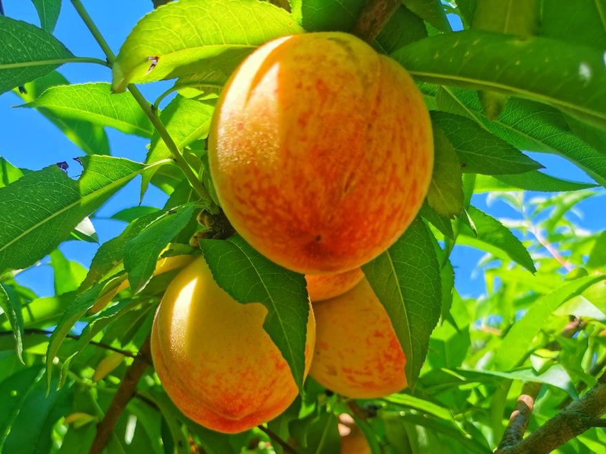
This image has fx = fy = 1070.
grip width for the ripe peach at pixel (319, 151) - 70 millimetres.
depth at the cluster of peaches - 312 millimetres.
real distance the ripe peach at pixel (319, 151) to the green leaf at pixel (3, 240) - 131 millimetres.
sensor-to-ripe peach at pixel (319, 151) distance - 307 millimetres.
